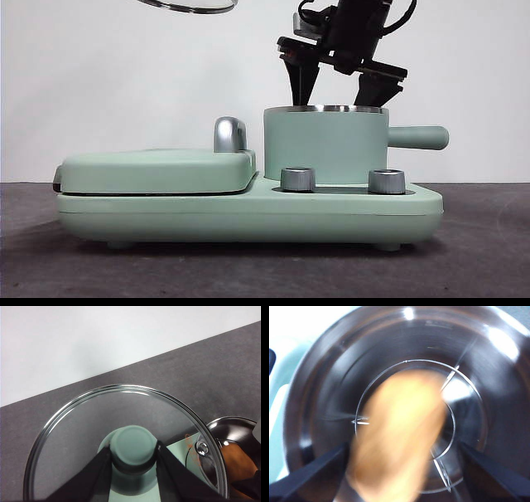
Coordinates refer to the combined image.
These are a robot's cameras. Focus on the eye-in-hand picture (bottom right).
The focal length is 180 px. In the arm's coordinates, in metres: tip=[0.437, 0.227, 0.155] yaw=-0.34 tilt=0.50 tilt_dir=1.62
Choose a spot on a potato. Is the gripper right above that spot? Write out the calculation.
Potato: at (397, 438)
Where the gripper would land: (404, 447)
Offset right in the image ≈ -0.002 m
Offset up in the image ≈ 0.008 m
Image right, in the arm's axes = (cos(yaw), sin(yaw)) = (cos(-0.34), sin(-0.34)) = (0.943, -0.333)
Image up, in the arm's axes = (-sin(yaw), cos(yaw)) = (0.333, 0.943)
Move = offset right × image right + offset up × image up = -0.002 × (0.943, -0.333) + 0.008 × (0.333, 0.943) = (0.001, 0.008) m
Target = tip + move = (0.437, 0.227) + (0.001, 0.008) = (0.438, 0.235) m
Distance to move = √(0.001² + 0.008²) = 0.008 m
Lined up (within 0.02 m)? 0.008 < 0.02, so yes
